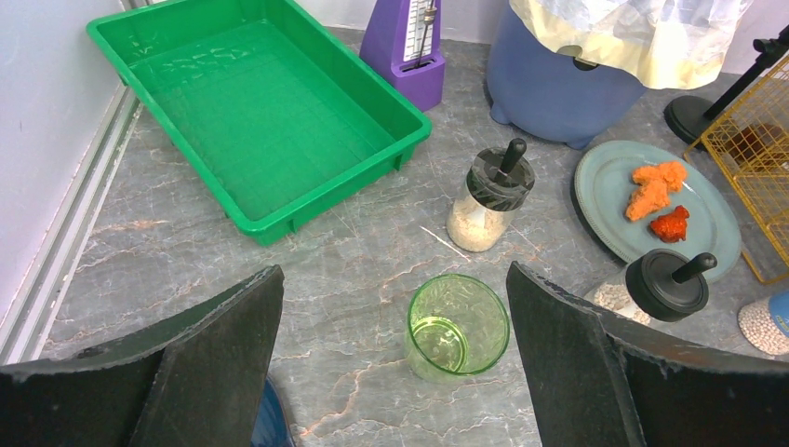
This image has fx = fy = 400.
The translation of the teal plate @ <609, 163> that puts it where the green tray @ <288, 125> is, in camera coordinates, is 43.1 cm to the left, 4.4 cm up and 3.4 cm back.
Moving the green tray @ <288, 125> over to the bottle @ <497, 186> requires a horizontal shift in the frame to the right.
Along the camera's depth axis, the teal plate @ <609, 163> relative to the bottle @ <497, 186> is farther.
